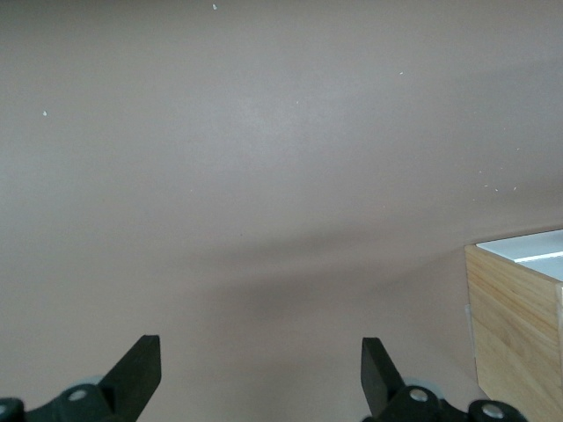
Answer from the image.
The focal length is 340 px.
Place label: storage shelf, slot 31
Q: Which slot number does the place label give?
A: Slot 31
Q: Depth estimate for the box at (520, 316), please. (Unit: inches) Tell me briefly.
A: Estimated at 17.5 inches.
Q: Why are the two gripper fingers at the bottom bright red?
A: They aren't red; both gripper fingers are black.
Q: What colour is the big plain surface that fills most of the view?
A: It is a greyish beige.
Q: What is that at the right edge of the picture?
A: It looks like part of a box or block with wood-grain sides and a pale, shiny top.
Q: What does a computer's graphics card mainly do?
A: It mainly creates the images that are shown on the screen.
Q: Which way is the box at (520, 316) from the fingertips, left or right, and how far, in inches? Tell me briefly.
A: Close to 12.6 inches to the right.
